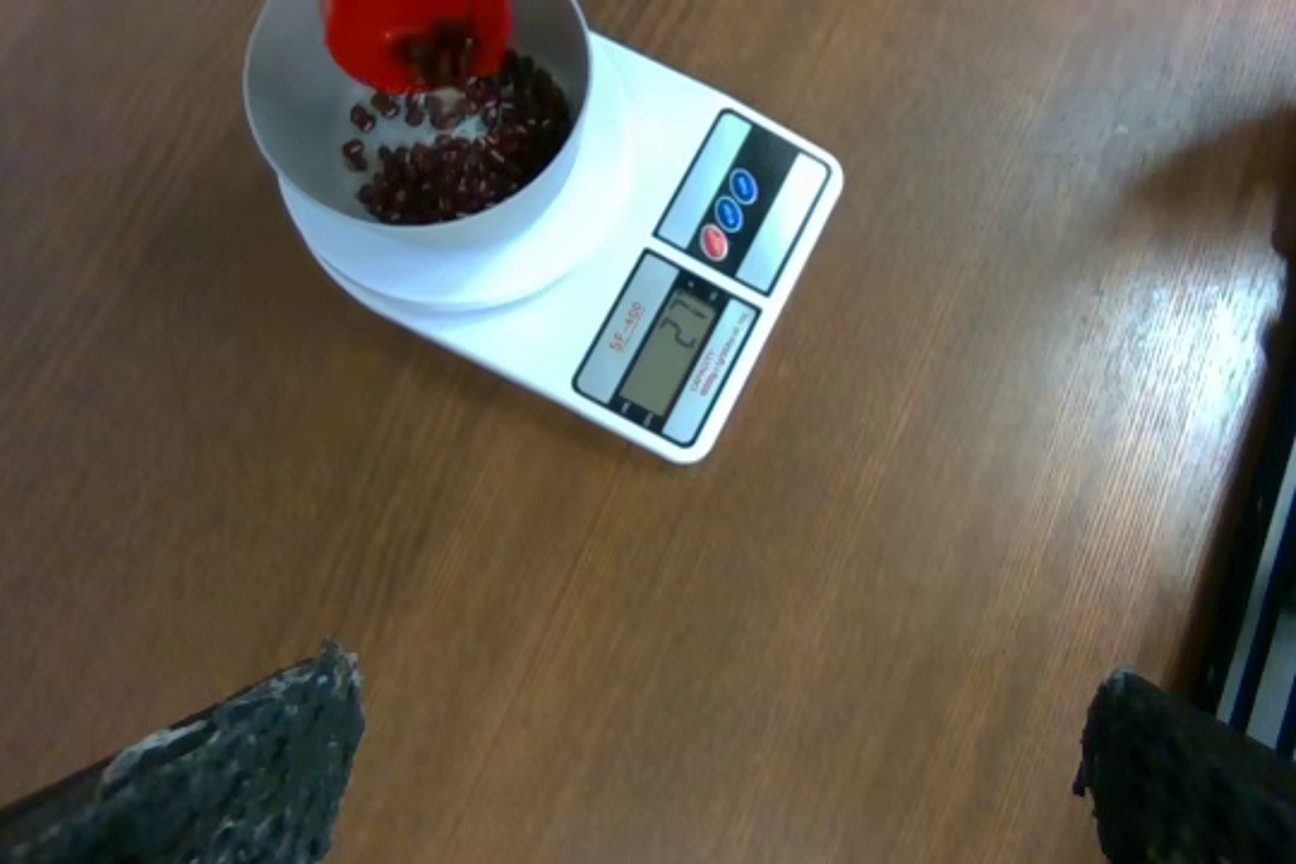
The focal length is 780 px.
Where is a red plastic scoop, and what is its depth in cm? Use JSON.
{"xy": [385, 34], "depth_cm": 24.7}
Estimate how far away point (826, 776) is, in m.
0.32
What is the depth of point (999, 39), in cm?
37.7
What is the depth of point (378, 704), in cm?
31.3
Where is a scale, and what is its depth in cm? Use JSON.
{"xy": [615, 310], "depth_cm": 32.2}
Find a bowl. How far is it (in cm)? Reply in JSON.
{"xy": [298, 92], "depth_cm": 28.8}
